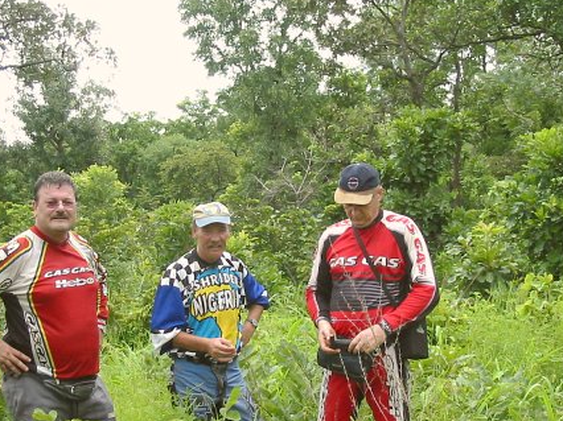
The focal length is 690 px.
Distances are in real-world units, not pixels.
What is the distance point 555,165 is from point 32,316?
22.5 ft

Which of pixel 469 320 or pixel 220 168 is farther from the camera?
pixel 220 168

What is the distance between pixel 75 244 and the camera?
10.6ft

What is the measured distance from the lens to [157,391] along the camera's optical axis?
4.51m

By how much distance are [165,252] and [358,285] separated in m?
5.89

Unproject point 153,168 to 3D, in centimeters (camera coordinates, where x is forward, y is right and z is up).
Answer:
(3542, -656, 218)

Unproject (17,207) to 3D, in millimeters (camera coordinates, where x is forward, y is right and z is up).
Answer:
(13407, -5138, 51)

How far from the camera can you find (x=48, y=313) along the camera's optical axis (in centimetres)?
301

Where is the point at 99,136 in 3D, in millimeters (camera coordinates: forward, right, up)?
(32048, -8462, 3446)

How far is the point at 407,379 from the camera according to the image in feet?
10.7

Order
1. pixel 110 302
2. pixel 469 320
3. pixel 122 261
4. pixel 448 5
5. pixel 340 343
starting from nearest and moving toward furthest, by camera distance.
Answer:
pixel 340 343, pixel 469 320, pixel 110 302, pixel 122 261, pixel 448 5

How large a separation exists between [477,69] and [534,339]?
19342 millimetres

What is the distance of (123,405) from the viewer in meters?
4.33

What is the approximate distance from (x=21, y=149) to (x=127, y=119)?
39.7 ft

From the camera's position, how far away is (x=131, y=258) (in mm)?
9208

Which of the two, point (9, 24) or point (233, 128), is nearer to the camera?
point (9, 24)

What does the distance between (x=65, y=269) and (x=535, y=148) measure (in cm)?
671

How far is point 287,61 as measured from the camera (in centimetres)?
2537

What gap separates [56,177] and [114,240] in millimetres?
5454

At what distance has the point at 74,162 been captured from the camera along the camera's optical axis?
3210 cm

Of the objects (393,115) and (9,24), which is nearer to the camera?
(9,24)

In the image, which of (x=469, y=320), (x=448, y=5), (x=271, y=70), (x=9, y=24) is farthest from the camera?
(x=271, y=70)

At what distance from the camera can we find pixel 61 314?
9.96 feet
